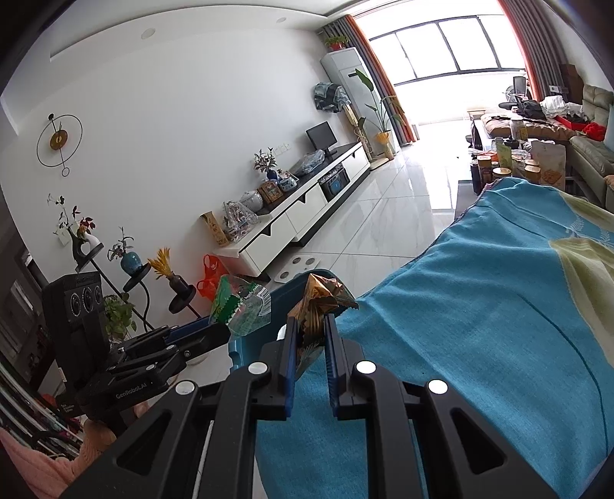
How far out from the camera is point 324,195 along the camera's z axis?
2.051 m

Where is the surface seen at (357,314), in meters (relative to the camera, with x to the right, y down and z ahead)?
(0.042, 0.042, 0.199)

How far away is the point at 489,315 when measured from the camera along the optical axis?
0.136 m

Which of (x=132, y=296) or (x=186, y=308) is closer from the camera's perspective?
(x=132, y=296)

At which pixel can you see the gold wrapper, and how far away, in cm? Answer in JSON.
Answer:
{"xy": [322, 296], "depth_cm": 11.6}

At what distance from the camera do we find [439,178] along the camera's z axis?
1839 mm

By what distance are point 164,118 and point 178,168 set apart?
1.500 feet

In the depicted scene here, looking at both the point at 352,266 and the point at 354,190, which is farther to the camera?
the point at 354,190

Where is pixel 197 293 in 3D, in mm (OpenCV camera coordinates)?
(-812, 198, 1580)

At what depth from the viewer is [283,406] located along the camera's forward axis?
0.212 ft

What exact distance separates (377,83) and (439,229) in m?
2.554

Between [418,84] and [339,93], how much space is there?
2193 millimetres

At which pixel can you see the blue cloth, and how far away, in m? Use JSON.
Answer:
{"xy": [499, 307], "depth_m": 0.135}

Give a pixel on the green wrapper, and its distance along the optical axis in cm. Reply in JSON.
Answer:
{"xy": [238, 307], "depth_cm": 18.8}

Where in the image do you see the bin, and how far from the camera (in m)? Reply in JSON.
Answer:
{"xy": [284, 288], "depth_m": 0.372}

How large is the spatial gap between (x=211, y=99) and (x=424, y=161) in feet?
7.562

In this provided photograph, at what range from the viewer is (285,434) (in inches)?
5.36

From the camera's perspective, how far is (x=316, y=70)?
235.3 cm

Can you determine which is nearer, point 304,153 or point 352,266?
point 352,266

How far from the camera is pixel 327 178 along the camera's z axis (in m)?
2.041

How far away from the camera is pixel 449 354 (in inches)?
5.23
